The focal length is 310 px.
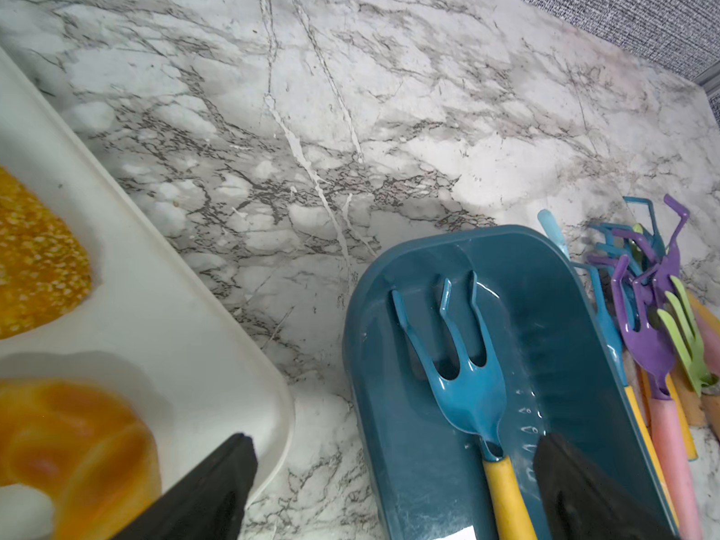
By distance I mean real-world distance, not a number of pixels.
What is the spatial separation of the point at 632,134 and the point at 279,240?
1.556ft

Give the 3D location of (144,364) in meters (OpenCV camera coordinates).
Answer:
(-0.107, 0.045, 0.164)

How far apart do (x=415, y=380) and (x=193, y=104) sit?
0.224 metres

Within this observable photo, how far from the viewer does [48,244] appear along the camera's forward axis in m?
0.149

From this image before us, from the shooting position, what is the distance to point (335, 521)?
0.169 m

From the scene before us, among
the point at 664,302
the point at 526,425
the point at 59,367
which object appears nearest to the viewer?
the point at 59,367

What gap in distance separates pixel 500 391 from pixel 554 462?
13.3 centimetres

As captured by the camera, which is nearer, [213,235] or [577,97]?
[213,235]

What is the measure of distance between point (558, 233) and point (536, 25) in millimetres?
279

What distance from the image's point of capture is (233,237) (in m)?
0.197

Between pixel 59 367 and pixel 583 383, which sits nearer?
pixel 59 367

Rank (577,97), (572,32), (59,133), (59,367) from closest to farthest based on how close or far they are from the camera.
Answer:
(59,367) → (59,133) → (577,97) → (572,32)

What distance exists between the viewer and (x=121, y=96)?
7.97 inches

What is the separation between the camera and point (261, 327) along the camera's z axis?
0.187 meters

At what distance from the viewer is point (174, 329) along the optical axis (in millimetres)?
172

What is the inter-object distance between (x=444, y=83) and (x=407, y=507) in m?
0.327

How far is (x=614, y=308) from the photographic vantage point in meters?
0.274

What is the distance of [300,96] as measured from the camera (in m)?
0.241

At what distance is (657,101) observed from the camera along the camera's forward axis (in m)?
0.423

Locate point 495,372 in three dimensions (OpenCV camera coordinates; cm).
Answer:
(9.4, 6.6, 20.1)

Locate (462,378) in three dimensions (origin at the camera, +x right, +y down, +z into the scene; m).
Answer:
(0.067, 0.066, 0.191)

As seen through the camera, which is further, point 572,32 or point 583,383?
point 572,32

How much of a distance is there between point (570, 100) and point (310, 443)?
0.442 meters
